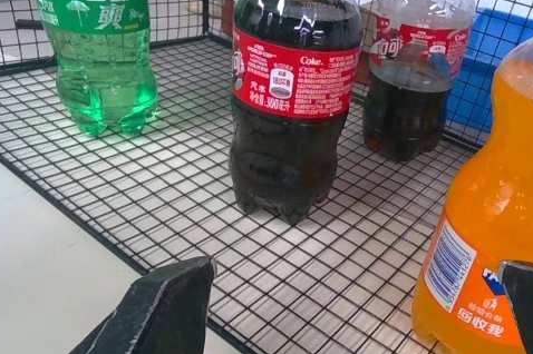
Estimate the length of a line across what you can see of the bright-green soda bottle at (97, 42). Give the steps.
Actual size ≈ 5.5 cm
Edge pixels: (54, 48), (148, 37)
Apparent size = sqrt((148 - 54)^2 + (48 - 37)^2) = 95 px
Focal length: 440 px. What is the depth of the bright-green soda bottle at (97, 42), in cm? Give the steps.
Depth = focal length * actual size / apparent size = 440 * 5.5 / 95 = 25.5 cm
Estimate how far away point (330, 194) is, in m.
0.288
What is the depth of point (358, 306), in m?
0.215
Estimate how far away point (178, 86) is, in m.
0.379
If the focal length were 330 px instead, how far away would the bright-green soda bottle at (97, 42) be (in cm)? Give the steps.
Depth = focal length * actual size / apparent size = 330 * 5.5 / 95 = 19.1 cm
